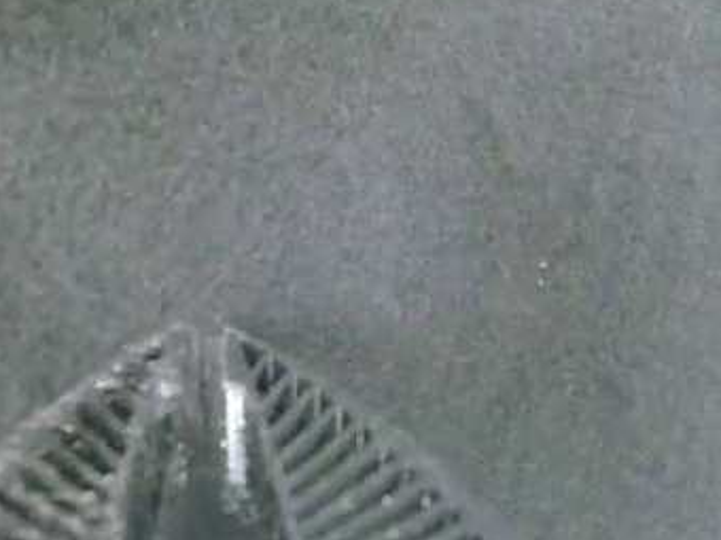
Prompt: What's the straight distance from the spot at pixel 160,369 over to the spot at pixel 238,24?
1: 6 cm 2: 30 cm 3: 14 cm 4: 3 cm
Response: 1: 6 cm

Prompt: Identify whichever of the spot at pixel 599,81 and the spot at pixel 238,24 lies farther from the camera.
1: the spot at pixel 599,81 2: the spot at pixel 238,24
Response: 1: the spot at pixel 599,81

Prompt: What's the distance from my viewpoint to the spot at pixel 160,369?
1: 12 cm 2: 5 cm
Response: 1: 12 cm

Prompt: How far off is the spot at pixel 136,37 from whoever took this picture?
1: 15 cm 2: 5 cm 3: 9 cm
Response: 1: 15 cm

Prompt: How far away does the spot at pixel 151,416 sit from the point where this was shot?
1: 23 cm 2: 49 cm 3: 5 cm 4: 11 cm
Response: 4: 11 cm

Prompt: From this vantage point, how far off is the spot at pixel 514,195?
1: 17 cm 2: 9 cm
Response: 1: 17 cm

